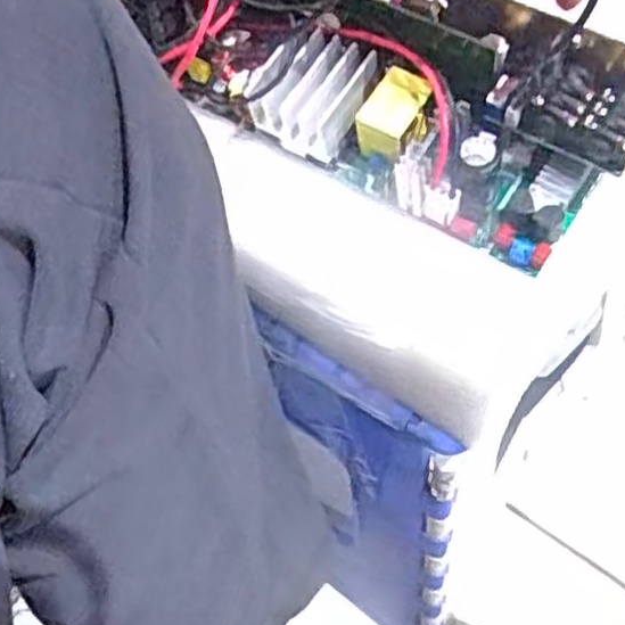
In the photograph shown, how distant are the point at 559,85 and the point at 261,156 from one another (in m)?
0.131

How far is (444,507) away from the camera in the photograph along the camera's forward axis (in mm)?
395

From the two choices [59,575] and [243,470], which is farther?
[243,470]

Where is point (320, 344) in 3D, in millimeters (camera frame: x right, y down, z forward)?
(4, 14, 366)

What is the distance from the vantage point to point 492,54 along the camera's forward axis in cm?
31.0

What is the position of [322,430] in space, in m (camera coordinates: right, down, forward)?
(0.005, 0.059, 0.413)

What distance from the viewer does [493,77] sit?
1.021 feet

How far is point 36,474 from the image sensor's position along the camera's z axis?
0.703ft

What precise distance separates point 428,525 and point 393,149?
0.642 ft

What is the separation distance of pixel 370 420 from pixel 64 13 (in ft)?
0.777

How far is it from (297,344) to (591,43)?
0.565 ft

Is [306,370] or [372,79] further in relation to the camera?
[306,370]

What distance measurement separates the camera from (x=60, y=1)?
0.187 metres

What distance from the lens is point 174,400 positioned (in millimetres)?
237

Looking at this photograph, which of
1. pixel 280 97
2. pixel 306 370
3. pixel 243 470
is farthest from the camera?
pixel 306 370

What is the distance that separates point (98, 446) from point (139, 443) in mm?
13

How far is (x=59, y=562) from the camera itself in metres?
0.237

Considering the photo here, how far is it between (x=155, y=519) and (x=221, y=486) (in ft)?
0.108

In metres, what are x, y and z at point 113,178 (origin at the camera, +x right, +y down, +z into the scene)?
(-0.048, -0.032, 0.199)

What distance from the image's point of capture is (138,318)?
0.671ft

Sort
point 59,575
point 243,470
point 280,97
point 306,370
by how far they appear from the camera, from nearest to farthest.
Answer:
point 59,575
point 243,470
point 280,97
point 306,370

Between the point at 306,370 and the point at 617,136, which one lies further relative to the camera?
the point at 306,370

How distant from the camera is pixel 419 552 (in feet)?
1.454
